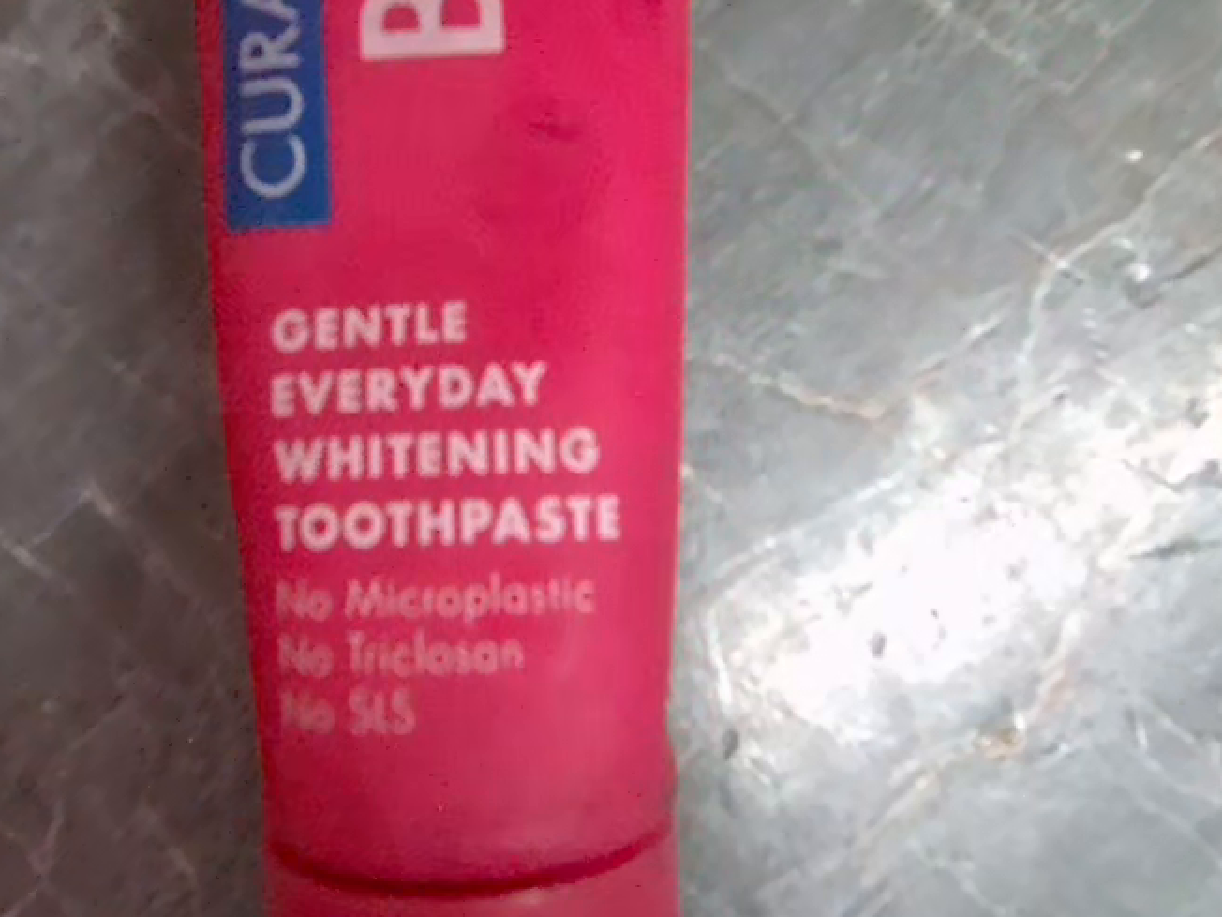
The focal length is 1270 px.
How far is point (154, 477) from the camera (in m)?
0.107
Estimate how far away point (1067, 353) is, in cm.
11.0
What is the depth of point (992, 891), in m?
0.113
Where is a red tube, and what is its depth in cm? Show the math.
Position in the image: (447, 167)
Endpoints: (214, 321), (685, 288)
Span in the image = √((685 − 214)² + (321 − 288)²) = 472 px
Physical span ≈ 3.2 cm
Distance = focal length × physical span ÷ span in the image = 1270 × 3.2 ÷ 472 = 8.6 cm
